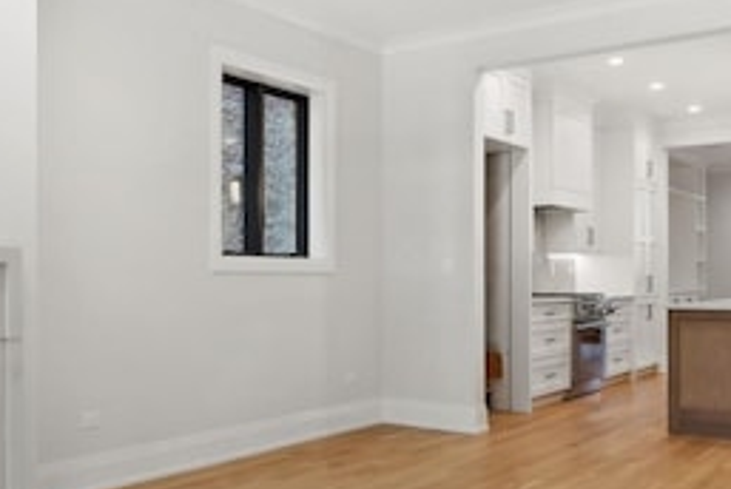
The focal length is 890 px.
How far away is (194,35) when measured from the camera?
5.05 metres

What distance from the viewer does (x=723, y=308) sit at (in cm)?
647

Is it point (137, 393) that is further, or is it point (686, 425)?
point (686, 425)

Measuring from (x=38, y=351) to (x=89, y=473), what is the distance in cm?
72

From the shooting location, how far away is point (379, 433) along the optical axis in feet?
20.2

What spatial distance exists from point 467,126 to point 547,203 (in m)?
2.21

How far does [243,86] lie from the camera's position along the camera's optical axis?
5.68 m

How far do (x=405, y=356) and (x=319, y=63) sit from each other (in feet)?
7.13

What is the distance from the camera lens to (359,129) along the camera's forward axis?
6.53 metres

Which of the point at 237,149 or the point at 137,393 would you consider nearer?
the point at 137,393

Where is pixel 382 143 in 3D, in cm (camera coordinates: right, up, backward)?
(9, 74, -677)

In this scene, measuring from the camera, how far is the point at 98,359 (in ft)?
14.1

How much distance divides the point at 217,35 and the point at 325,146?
1219 millimetres

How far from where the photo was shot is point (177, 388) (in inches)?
189

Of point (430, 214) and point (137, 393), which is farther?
point (430, 214)

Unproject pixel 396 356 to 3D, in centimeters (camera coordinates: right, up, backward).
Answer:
(20, -83, -662)

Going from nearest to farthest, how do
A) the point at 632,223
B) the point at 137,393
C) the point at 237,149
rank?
the point at 137,393
the point at 237,149
the point at 632,223

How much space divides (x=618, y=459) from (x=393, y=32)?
3.20 metres

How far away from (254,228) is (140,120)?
1.25m

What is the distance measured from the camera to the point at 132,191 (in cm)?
457

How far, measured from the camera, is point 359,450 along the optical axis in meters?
5.53

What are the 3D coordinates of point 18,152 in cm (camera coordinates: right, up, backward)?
(-143, 38, -351)

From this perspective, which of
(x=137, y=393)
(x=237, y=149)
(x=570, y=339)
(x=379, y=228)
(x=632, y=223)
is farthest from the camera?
(x=632, y=223)
